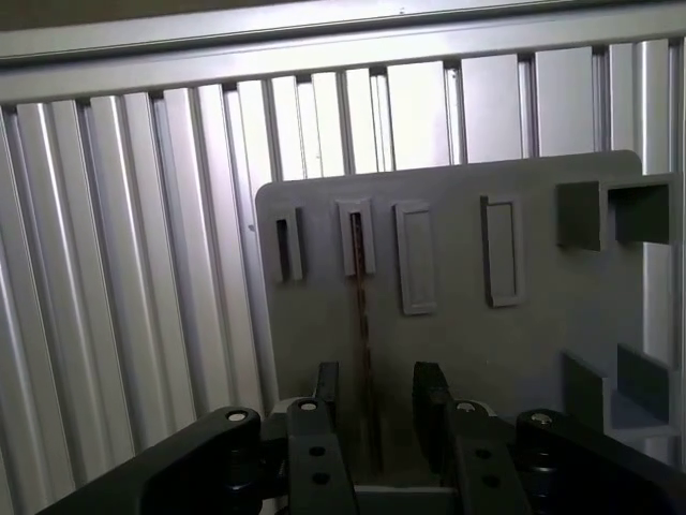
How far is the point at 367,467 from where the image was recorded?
0.744 feet

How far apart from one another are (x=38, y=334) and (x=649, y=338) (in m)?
0.351

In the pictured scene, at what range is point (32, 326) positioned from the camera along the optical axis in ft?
0.788

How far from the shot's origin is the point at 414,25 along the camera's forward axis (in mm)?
224

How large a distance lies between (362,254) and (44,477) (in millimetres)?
234

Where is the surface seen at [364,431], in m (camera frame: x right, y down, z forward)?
(0.012, 0.093, 0.230)

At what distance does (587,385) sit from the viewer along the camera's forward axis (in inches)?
8.35

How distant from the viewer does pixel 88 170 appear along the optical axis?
0.230 m

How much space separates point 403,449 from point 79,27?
28.7 cm

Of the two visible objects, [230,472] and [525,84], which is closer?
[230,472]

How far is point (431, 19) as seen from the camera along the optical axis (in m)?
0.222

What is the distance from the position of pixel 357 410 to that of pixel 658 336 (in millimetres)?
178

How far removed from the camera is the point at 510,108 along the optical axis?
0.739 feet

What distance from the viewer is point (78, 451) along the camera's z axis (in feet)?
0.820

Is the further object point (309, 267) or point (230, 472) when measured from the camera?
point (309, 267)

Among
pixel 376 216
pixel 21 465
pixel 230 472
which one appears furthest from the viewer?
pixel 21 465

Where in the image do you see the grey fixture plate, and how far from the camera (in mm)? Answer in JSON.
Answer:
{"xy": [536, 343], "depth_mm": 234}

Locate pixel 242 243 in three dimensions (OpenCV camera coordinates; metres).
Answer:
(-0.056, -0.011, 0.235)
